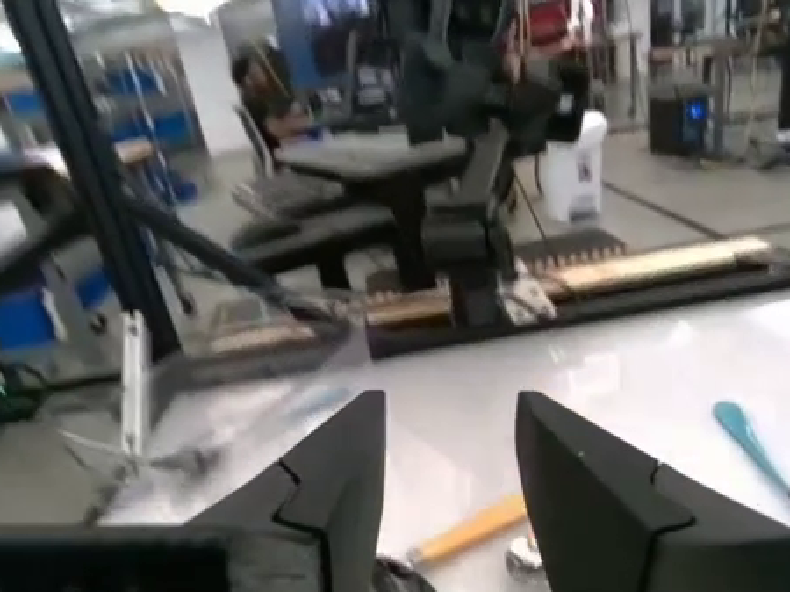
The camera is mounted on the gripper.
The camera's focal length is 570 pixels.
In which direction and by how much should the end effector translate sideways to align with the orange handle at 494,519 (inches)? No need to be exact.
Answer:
Approximately 2in right.
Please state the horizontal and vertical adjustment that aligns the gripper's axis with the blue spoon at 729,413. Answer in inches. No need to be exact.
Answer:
Move the gripper 10in right and 7in down.
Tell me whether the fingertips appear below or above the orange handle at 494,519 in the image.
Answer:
In the image, the fingertips are above the orange handle at 494,519.
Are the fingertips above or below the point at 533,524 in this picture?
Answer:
In the picture, the fingertips are above the point at 533,524.
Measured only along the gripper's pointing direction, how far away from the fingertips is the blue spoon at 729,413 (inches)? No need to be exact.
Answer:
12in more.
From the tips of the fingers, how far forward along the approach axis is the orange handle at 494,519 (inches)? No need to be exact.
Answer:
The orange handle at 494,519 is 9in ahead.
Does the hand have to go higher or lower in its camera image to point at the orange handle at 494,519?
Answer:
Down, in its own frame.
